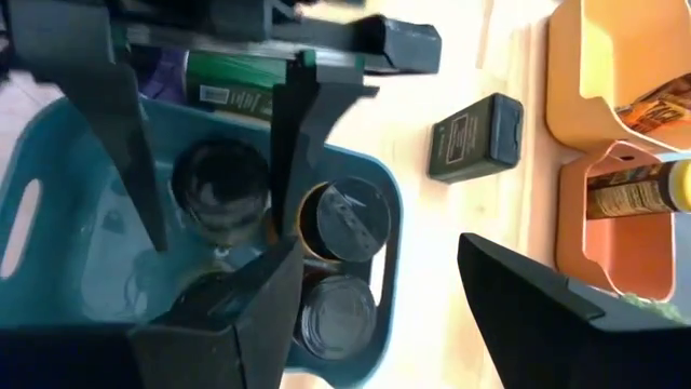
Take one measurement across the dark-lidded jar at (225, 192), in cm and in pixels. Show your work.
True size ≈ 4.3 cm
Edge pixels: (174, 192), (268, 192)
Size in pixels = 268 − 174 = 94 px
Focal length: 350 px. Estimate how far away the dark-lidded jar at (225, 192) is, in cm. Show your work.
Depth = focal length × true size / size in pixels = 350 × 4.3 / 94 = 16.0 cm
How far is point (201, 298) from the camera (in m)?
0.067
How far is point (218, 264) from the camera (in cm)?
25.3
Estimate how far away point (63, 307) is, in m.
0.204
